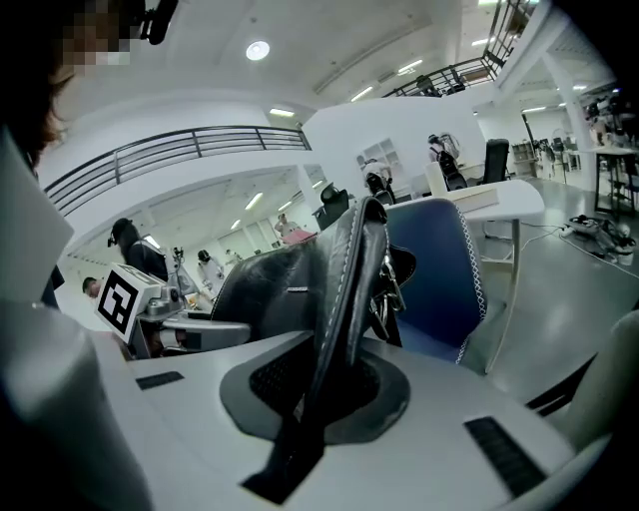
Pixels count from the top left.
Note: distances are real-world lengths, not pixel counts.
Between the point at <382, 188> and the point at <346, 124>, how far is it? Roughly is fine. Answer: 79 in or so.
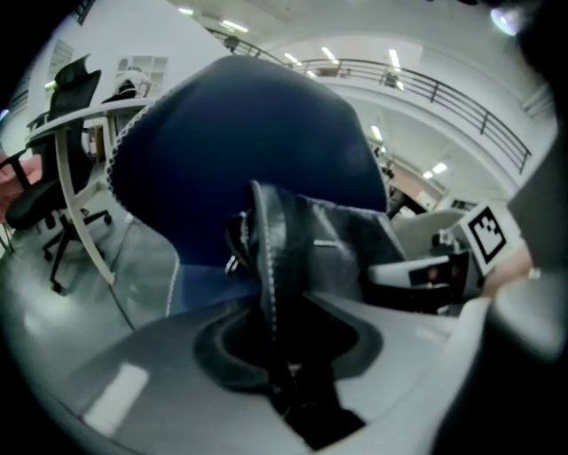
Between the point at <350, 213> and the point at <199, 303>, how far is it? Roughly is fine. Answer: 11 in or so.
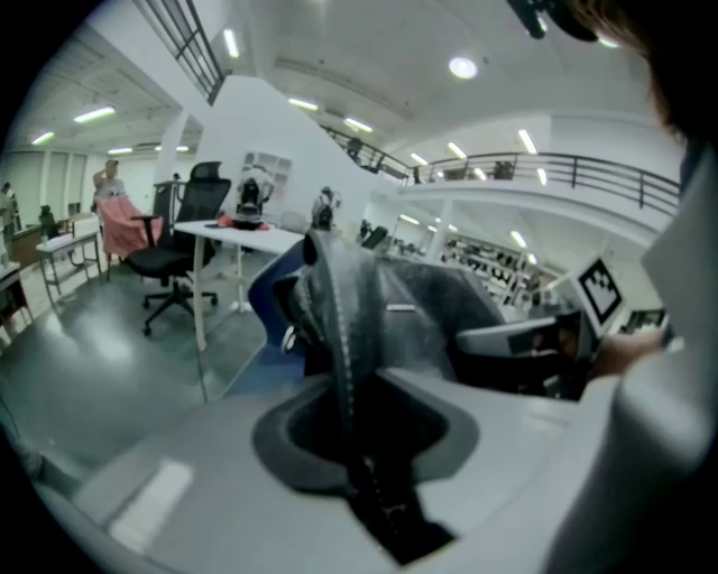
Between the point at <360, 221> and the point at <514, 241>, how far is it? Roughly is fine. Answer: 158 in or so.
